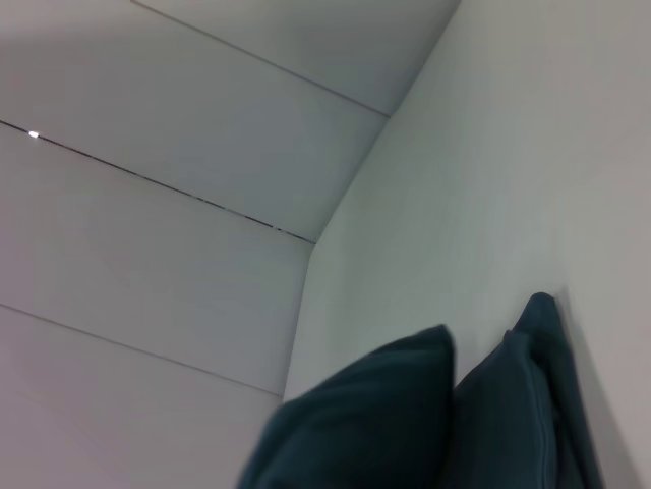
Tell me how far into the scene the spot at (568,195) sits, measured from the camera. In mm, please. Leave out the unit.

446

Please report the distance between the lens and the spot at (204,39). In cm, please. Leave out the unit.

106.9

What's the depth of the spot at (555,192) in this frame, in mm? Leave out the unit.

464

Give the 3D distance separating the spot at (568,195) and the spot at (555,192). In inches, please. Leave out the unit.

0.7

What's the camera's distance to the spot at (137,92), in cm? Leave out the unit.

116.7

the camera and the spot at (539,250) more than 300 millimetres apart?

yes

